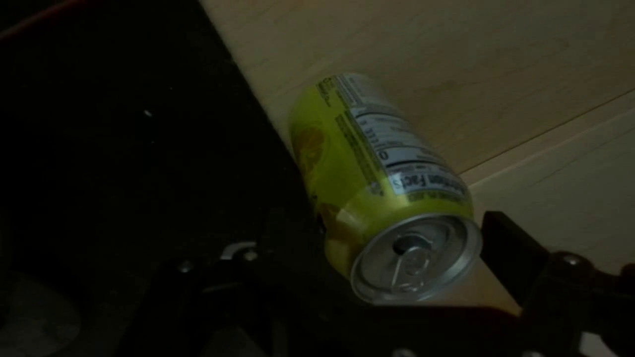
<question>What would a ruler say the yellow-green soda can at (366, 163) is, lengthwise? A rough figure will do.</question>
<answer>13 cm.</answer>
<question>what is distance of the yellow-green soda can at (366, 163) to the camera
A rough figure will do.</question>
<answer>15 cm.</answer>
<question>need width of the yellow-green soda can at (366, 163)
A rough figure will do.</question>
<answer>6 cm.</answer>
